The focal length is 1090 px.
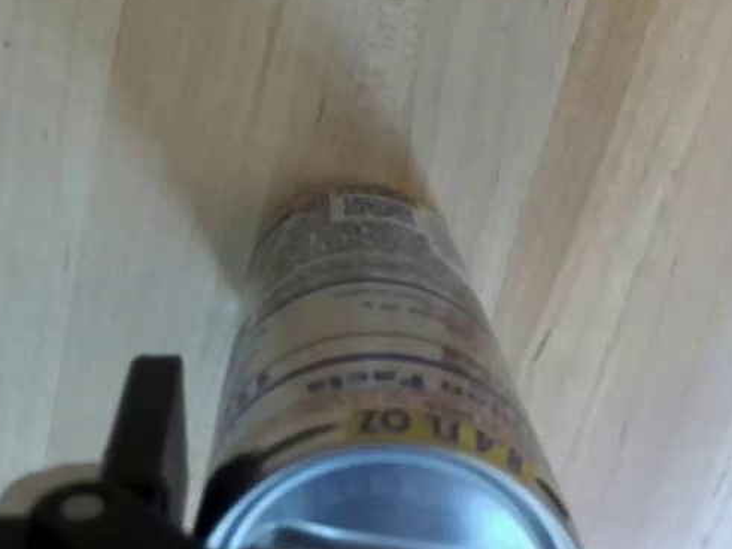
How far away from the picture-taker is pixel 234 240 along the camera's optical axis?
0.261 metres

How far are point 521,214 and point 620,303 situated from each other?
3.4 cm

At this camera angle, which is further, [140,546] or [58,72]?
[58,72]

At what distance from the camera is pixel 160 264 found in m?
0.262

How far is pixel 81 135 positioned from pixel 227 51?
0.131ft

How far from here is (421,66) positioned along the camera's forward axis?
0.819 feet

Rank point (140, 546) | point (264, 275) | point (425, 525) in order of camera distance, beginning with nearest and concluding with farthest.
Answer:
point (140, 546), point (425, 525), point (264, 275)

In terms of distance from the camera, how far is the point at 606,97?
0.254 m

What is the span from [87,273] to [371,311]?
10.6 centimetres

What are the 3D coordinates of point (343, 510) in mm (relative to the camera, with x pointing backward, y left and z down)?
(-144, 3, 31)

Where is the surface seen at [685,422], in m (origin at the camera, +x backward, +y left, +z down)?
(-0.280, -0.079, 0.037)

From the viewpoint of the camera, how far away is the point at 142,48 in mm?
246

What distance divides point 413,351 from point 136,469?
0.189 feet

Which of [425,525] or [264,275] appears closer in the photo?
[425,525]

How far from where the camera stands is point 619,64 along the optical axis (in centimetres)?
25.1

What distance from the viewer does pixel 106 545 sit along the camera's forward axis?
0.340ft

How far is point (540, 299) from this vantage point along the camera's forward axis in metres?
0.268

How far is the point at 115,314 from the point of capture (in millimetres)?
266

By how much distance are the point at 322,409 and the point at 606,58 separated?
0.438 feet

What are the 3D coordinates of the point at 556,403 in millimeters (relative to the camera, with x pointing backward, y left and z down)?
(-277, -47, 32)

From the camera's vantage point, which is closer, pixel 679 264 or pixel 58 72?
pixel 58 72

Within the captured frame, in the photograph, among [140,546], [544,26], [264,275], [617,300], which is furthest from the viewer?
[617,300]
